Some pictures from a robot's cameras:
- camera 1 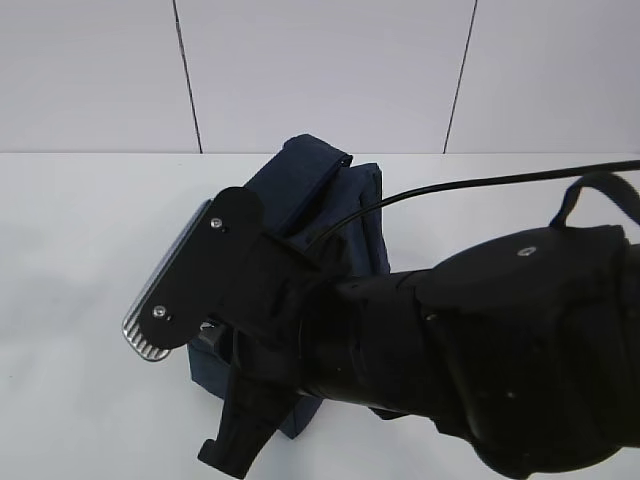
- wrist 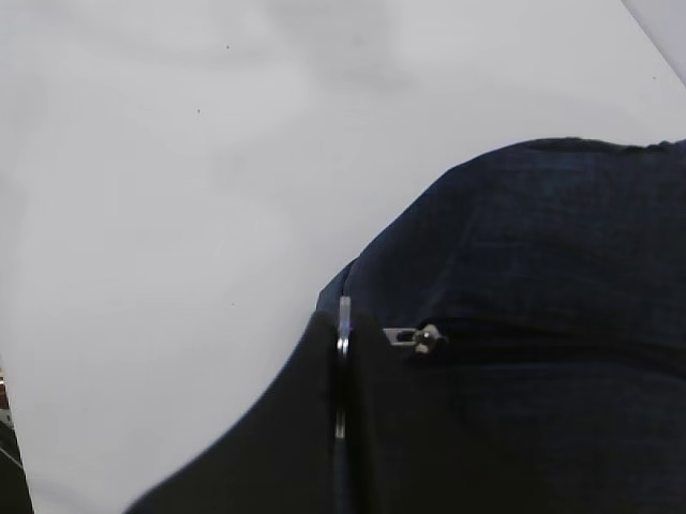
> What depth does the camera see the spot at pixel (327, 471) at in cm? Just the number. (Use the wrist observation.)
6.3
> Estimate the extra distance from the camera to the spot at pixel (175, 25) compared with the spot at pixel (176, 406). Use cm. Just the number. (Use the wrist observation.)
12.8
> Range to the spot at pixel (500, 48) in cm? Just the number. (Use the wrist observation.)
48.9
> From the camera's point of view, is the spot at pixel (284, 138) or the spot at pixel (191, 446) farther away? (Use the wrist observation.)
spot at pixel (284, 138)
